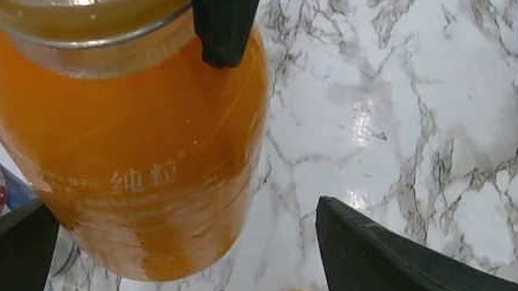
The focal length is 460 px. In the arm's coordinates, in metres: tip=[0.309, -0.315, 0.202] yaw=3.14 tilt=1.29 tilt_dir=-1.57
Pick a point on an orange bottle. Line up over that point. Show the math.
Orange bottle: pixel (135, 138)
Spot straight below the gripper: (185, 208)
Gap right in the image ≈ -0.004 m
Gap up in the image ≈ -0.010 m, ignoring height (the point only appears above the landing spot because of the viewpoint)
Image right, in the arm's axes = (cos(yaw), sin(yaw)) = (cos(3.14), sin(3.14)) = (-1.000, 0.002)
Image up, in the arm's axes = (-sin(yaw), cos(yaw)) = (-0.002, -1.000)
Move = gap right × image right + gap up × image up = -0.004 × (-1.000, 0.002) + (-0.010) × (-0.002, -1.000) = (0.004, 0.010) m
Target = tip + move = (0.309, -0.315) + (0.004, 0.010) = (0.313, -0.305) m
Length of the move = √(0.004² + 0.010²) = 0.011 m
Lined up already (within 0.02 m)? 0.011 < 0.02, so yes
